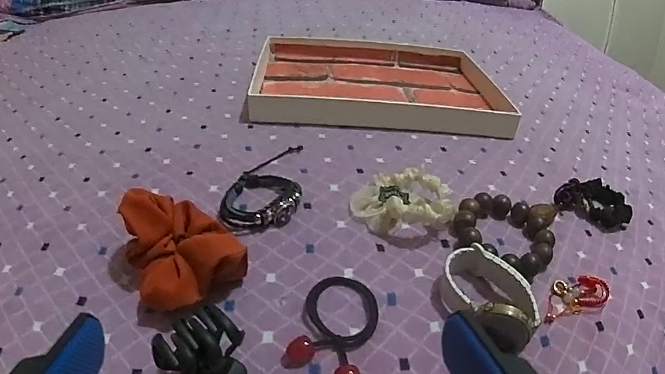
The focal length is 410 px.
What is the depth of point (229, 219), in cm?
31.8
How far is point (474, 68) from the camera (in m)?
0.568
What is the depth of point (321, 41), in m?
0.634
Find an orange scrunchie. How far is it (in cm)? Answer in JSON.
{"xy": [180, 256], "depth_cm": 25.0}
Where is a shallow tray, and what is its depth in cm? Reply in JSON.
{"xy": [497, 122], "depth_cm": 43.5}
